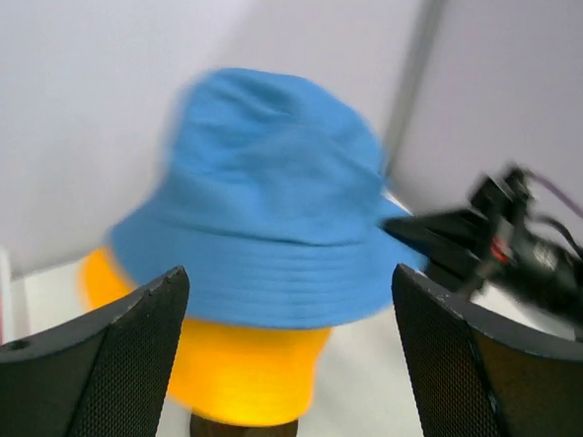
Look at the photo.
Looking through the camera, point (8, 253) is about 68.2 cm away.
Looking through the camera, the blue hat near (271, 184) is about 24.9 cm away.
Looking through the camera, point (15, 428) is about 6.0 cm away.
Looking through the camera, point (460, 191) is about 90.3 cm away.
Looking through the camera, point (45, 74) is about 55.5 cm away.
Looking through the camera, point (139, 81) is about 63.0 cm away.
